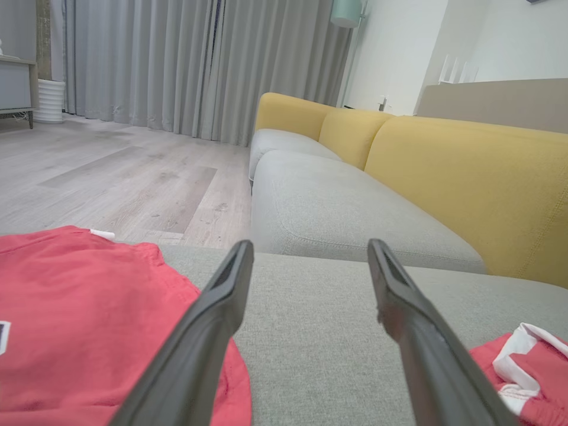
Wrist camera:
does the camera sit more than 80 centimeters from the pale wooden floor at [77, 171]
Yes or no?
yes

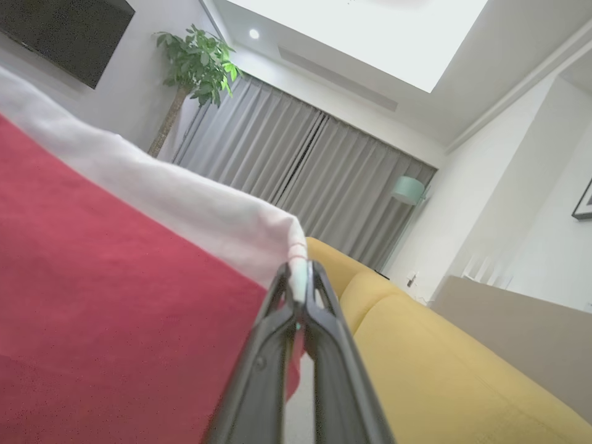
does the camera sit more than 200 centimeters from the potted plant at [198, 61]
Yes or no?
yes

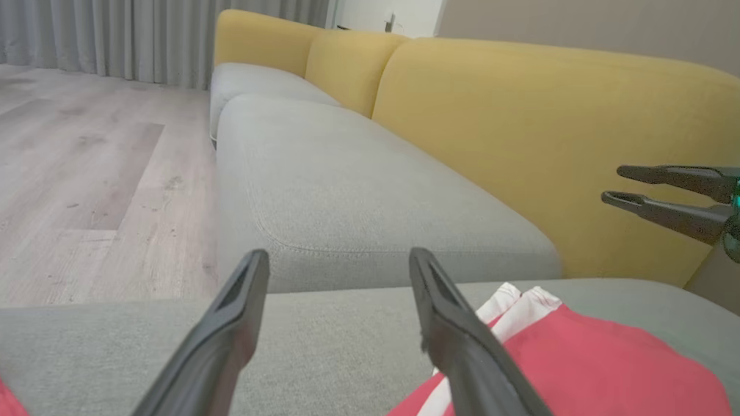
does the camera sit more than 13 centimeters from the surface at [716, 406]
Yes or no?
yes

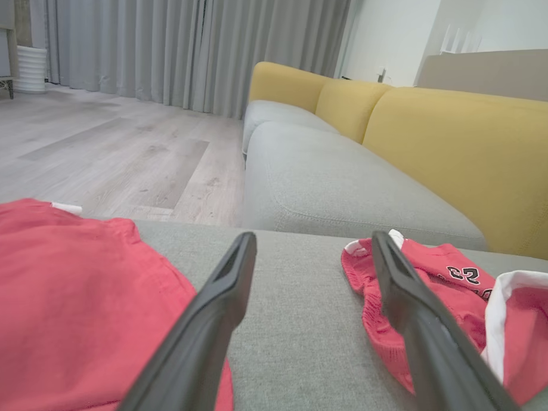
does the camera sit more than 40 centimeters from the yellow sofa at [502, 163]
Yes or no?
yes

